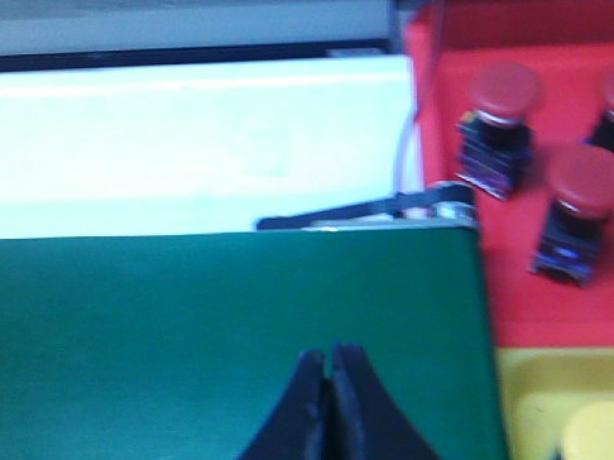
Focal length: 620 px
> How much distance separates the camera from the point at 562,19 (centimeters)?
41.9 centimeters
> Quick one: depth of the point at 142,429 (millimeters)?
259 millimeters
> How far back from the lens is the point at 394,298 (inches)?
10.9 inches
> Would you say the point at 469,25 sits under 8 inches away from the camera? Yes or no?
no
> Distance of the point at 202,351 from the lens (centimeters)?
27.4 centimeters
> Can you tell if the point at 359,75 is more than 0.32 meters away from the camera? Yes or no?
yes
